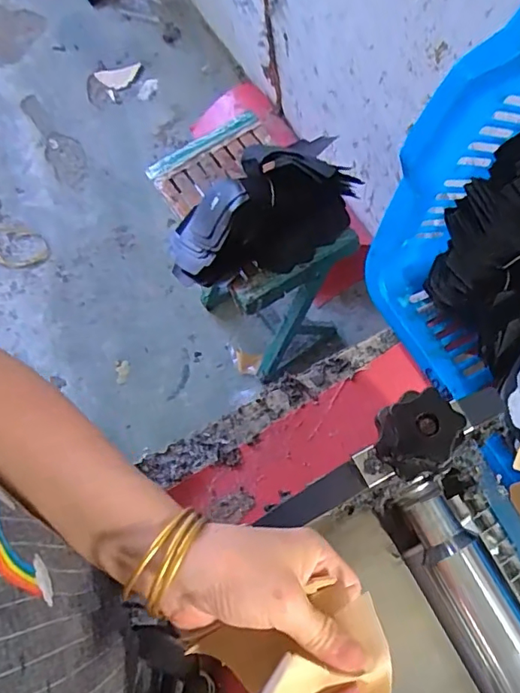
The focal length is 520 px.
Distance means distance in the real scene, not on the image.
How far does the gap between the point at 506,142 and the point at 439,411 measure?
375mm

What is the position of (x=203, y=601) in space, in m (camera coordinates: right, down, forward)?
(-0.028, 0.129, 0.254)

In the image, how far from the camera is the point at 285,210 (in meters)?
0.87

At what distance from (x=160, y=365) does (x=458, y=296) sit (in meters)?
1.01

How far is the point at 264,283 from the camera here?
88.8cm

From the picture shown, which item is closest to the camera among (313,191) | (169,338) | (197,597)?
(197,597)

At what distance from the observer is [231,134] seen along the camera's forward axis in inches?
40.71

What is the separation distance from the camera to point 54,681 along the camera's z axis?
0.21 meters

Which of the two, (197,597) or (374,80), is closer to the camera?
(197,597)

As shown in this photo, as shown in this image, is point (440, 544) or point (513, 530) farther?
point (513, 530)

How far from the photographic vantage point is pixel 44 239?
1596 millimetres

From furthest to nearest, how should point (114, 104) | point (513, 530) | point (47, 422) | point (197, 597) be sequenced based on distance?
point (114, 104), point (513, 530), point (47, 422), point (197, 597)

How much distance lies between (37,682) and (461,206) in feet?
1.76

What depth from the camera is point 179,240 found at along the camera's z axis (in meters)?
0.93

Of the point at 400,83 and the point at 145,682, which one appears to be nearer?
the point at 145,682

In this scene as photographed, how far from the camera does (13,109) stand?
69.37 inches

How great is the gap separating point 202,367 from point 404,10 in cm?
90.4

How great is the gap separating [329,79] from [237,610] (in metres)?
1.16

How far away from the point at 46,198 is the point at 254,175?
0.92m

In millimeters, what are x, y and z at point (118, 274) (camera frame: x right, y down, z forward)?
(-378, -186, 1500)

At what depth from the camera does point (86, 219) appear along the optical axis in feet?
5.29

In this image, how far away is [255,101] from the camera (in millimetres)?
1484

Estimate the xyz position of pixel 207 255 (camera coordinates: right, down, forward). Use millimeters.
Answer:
(-82, -144, 889)
